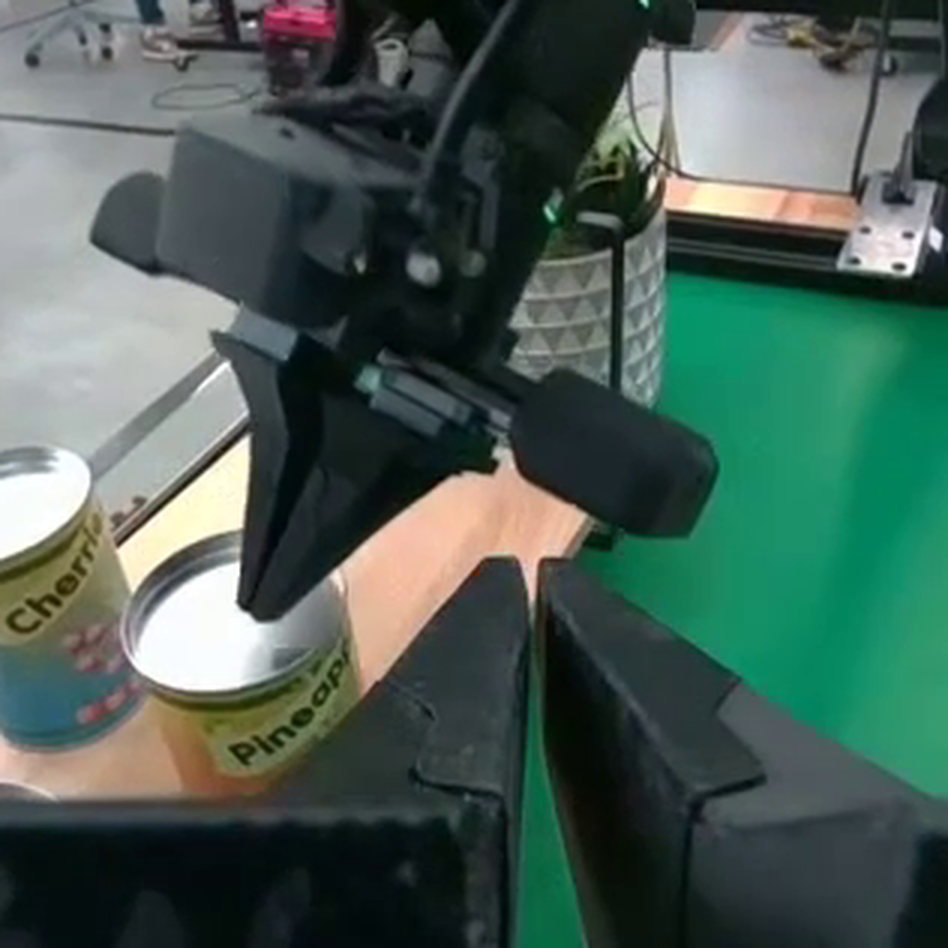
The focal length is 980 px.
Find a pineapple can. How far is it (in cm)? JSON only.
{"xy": [235, 667], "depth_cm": 27.3}
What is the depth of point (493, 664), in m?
0.077
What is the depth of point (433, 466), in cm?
25.6
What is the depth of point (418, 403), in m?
0.250
